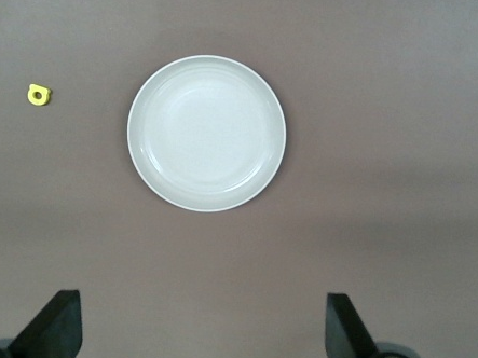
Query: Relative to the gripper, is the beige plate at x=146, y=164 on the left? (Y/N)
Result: Y
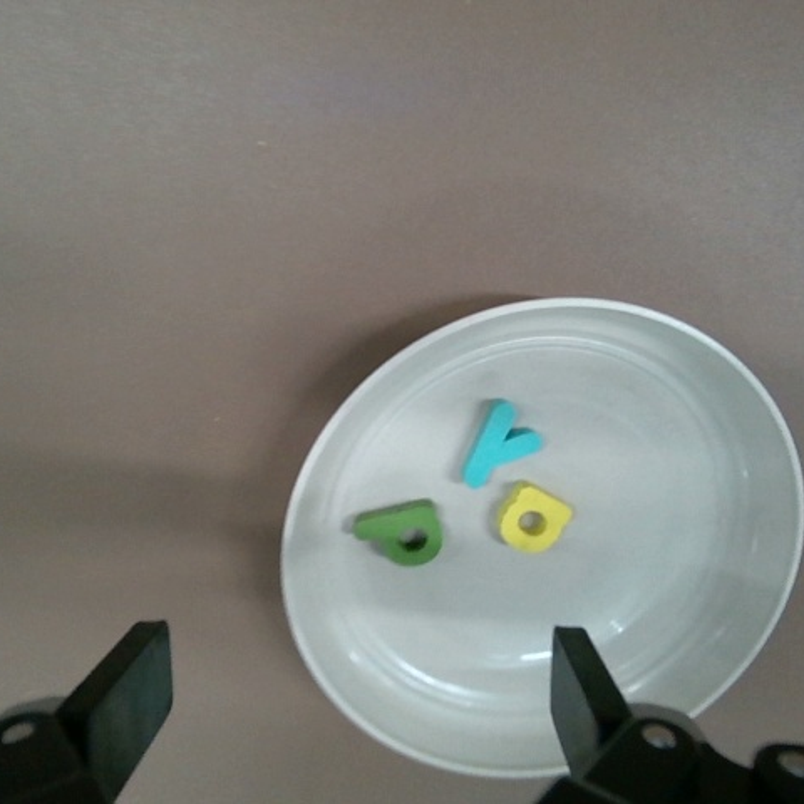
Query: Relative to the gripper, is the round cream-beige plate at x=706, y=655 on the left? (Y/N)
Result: N
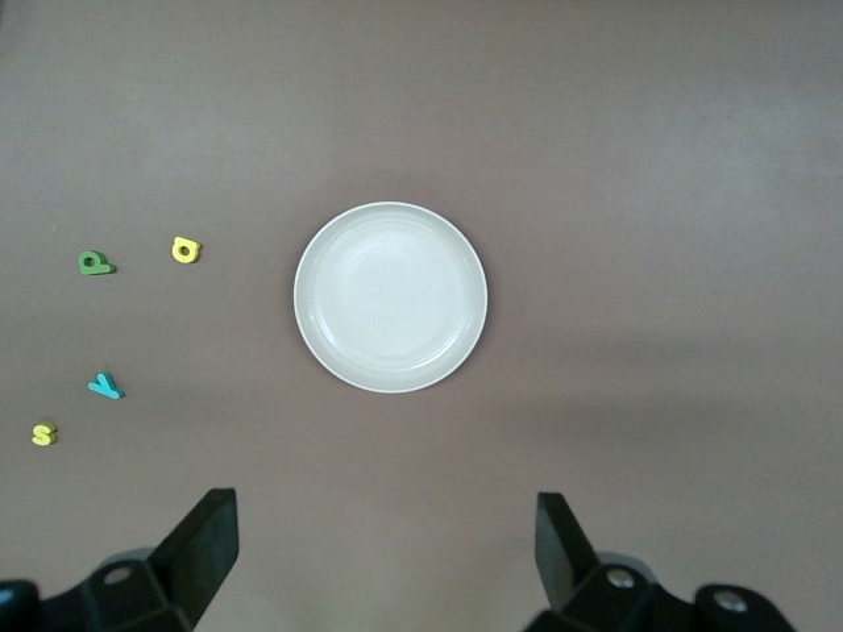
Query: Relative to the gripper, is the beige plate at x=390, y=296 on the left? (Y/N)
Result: Y
